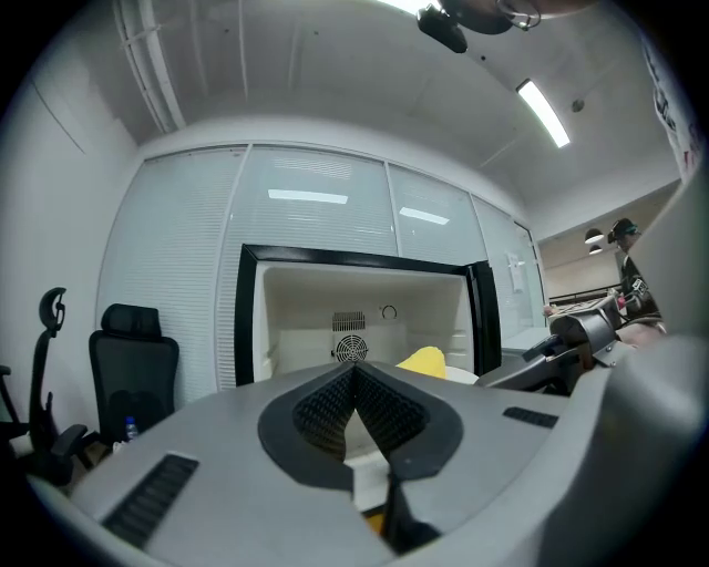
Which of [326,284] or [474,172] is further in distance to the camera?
[474,172]

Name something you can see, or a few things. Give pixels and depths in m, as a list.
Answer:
- corn (422, 360): 0.171 m

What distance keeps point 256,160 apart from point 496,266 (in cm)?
236.3

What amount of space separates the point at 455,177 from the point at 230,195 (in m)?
2.158

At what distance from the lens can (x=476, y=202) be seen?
158.8 cm

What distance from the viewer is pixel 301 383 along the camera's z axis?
0.076 m

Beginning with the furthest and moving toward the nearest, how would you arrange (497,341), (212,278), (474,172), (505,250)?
1. (474,172)
2. (505,250)
3. (212,278)
4. (497,341)

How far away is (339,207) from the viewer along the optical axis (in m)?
1.019

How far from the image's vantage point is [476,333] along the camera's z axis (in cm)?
27.4

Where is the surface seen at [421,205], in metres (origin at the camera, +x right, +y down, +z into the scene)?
(0.551, -0.622, 1.248)

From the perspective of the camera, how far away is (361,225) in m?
1.034

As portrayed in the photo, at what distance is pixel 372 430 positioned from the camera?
0.083 metres

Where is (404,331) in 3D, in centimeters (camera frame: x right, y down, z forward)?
(14.4, 14.4, 45.3)

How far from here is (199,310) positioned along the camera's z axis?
659 mm

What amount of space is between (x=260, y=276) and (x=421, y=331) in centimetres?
37.8

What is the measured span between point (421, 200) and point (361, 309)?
1243 mm

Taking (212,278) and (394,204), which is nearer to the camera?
(212,278)

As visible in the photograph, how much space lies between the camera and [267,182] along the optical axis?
91.3 cm
